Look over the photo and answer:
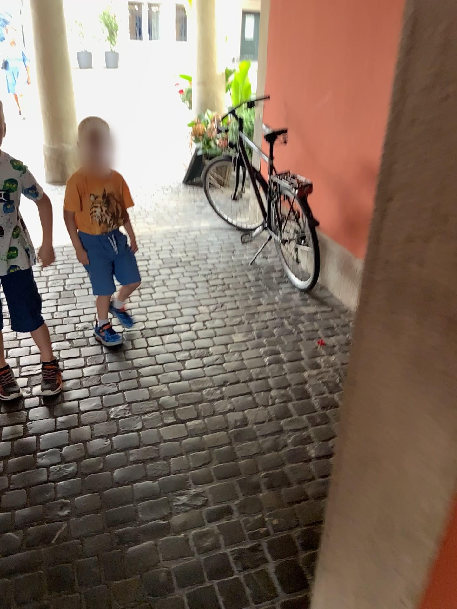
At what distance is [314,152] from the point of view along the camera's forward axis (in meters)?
3.40

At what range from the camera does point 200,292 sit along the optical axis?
3338 millimetres

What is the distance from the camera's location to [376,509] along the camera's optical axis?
622mm

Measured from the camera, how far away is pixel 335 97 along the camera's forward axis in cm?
307

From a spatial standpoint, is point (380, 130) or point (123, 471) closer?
point (123, 471)

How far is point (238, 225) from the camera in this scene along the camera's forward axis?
14.3 ft

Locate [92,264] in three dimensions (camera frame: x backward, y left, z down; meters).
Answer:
(-2.52, 0.67, -0.17)

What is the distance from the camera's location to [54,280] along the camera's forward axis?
346cm

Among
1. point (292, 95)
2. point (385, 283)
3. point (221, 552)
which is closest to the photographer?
point (385, 283)

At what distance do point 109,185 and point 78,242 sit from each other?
0.32 metres

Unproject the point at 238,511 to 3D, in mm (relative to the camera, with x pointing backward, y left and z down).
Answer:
(-1791, -37, 758)

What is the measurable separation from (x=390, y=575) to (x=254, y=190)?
321 centimetres

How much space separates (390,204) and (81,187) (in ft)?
6.75

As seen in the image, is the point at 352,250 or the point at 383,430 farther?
the point at 352,250

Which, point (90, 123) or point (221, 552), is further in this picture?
point (90, 123)

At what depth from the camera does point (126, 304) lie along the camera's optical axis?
2.98m

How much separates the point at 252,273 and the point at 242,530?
213 centimetres

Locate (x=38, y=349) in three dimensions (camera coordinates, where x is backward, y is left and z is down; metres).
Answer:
(-2.40, 0.90, 0.25)

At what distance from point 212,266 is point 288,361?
1.29m

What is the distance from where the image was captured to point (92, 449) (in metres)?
2.02

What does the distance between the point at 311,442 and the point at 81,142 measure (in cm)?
164

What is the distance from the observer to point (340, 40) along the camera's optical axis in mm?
2949

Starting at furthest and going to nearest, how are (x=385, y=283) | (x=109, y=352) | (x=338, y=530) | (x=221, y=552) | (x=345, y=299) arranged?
(x=345, y=299)
(x=109, y=352)
(x=221, y=552)
(x=338, y=530)
(x=385, y=283)
